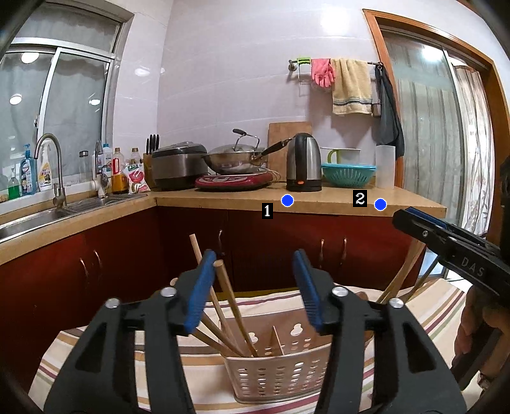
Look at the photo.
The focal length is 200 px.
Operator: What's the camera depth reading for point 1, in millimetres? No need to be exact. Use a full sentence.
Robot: From the lens, point 1 is about 599 millimeters away.
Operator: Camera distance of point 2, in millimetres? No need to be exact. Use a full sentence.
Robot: The picture puts point 2 at a depth of 503 millimeters.
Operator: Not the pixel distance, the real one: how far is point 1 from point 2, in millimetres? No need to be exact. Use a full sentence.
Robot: A string stretched from point 1 to point 2 would measure 293 millimeters.
